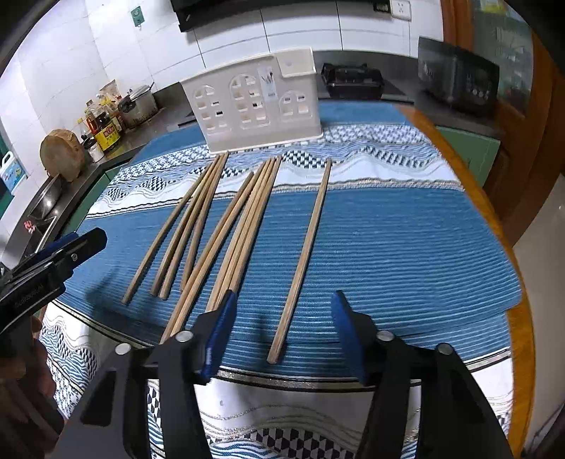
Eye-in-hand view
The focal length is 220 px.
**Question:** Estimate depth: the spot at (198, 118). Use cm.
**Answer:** It's roughly 28.3 cm from the lens.

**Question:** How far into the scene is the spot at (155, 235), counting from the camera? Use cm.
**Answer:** Close to 24.1 cm.

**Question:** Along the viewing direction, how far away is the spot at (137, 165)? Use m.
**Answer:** Estimated at 0.412 m.

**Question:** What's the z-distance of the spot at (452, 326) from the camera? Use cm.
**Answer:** It's about 12.1 cm away.

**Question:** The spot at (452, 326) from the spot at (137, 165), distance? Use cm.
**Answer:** 60.9 cm or so.

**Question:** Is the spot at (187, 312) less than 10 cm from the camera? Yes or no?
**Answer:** No

